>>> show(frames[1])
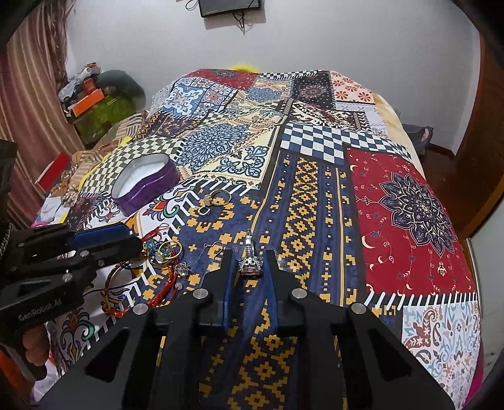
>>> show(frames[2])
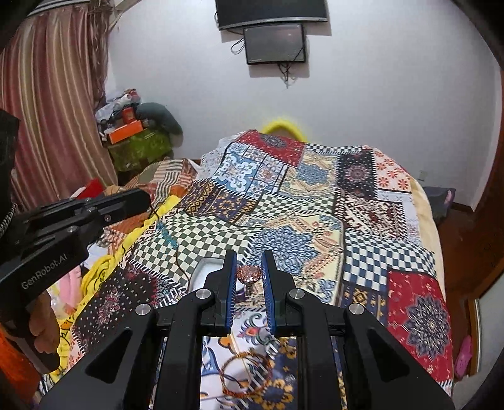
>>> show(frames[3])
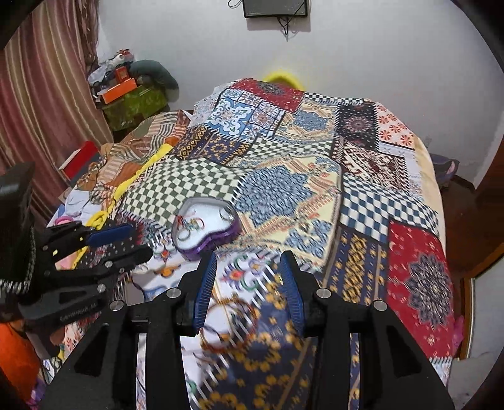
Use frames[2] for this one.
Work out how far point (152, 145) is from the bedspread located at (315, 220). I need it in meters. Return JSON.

{"answer_m": 1.529}

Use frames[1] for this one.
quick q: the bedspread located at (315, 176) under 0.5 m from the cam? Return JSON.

{"answer": true}

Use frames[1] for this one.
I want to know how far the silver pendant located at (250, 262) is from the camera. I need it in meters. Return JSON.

{"answer_m": 0.120}

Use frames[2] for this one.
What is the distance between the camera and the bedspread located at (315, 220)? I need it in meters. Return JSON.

{"answer_m": 0.385}

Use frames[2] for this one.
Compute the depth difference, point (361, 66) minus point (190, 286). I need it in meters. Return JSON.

{"answer_m": 0.549}

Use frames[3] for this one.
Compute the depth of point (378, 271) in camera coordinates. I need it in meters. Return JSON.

{"answer_m": 0.199}

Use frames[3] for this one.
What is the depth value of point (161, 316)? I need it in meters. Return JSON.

{"answer_m": 0.063}

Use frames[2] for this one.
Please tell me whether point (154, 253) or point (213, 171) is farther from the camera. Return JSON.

{"answer": "point (213, 171)"}

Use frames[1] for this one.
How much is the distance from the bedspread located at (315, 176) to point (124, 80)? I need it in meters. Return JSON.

{"answer_m": 1.692}

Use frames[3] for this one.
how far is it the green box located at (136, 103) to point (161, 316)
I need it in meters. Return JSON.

{"answer_m": 1.632}

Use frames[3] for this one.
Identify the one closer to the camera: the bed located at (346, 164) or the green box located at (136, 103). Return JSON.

{"answer": "bed"}

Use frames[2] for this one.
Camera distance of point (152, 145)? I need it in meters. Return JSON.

{"answer_m": 1.459}

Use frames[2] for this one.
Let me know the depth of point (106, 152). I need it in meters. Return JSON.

{"answer_m": 1.402}

